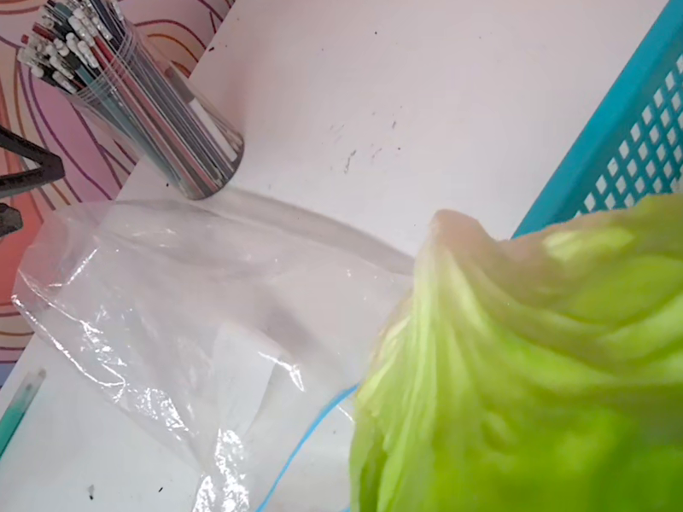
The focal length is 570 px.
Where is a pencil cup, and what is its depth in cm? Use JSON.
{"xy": [142, 97], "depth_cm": 49.7}
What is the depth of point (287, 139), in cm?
56.8
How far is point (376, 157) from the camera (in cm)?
50.1
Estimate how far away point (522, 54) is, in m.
0.474
